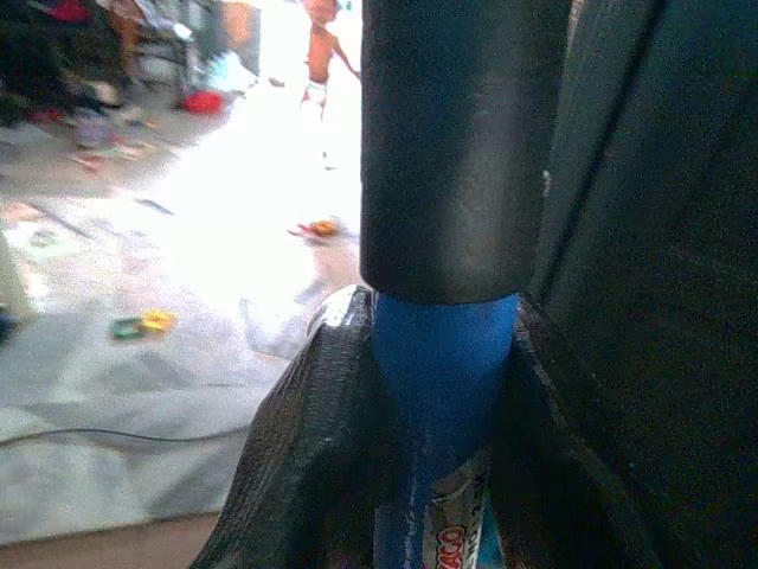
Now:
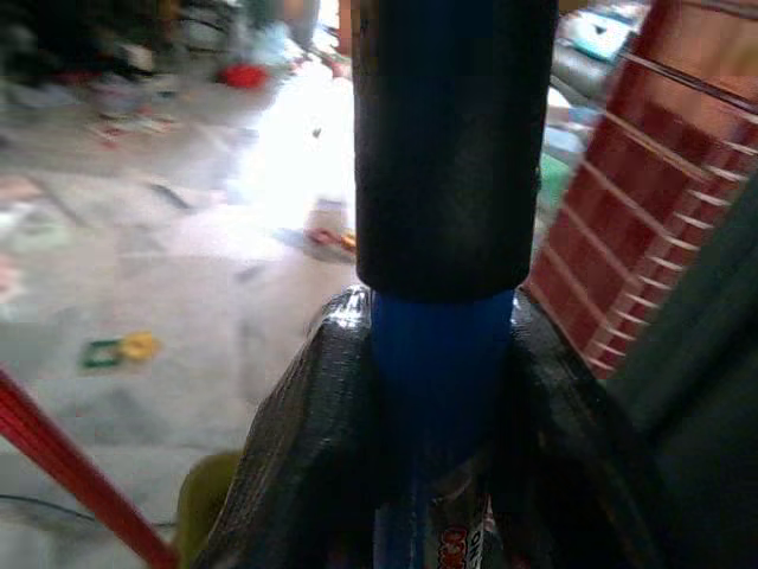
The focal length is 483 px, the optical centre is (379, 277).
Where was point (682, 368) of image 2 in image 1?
[552, 232]
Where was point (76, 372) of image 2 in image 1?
[109, 343]
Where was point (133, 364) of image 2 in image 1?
[154, 334]
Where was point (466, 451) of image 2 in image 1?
on the gripper
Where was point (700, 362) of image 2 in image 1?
[562, 226]
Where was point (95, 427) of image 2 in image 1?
[134, 379]
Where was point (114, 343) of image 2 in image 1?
[135, 320]
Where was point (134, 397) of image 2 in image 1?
[161, 357]
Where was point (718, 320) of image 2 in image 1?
[563, 194]
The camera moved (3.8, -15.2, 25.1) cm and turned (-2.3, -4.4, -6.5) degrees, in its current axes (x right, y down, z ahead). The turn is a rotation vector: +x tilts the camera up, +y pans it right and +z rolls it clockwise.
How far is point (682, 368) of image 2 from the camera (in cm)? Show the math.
In image 1: (552, 232)
Lens distortion: small
Corrected for the turn = (552, 232) rotated by (2.3, 4.4, 6.5) degrees = (601, 233)
Disparity in y = 233 - 368 = -135 px
Pixels from centre = 233 - 277 = -44 px
Depth = (focal length * move down - pixels from centre * move ahead) / disparity = (483 * (-15.2) - (-44) * 25.1) / (-135) = (-7341.6 - (-1104.4)) / (-135) = -6237.2 / (-135) = 46.2 cm
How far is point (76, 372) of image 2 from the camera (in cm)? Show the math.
In image 1: (109, 343)
Lens distortion: small
Corrected for the turn = (109, 343) rotated by (2.3, 4.4, 6.5) degrees = (152, 294)
Disparity in y = 294 - 372 = -78 px
Pixels from centre = 294 - 277 = 17 px
Depth = (focal length * move down - pixels from centre * move ahead) / disparity = (483 * (-15.2) - 17 * 25.1) / (-78) = (-7341.6 - 426.7) / (-78) = -7768.3 / (-78) = 99.6 cm
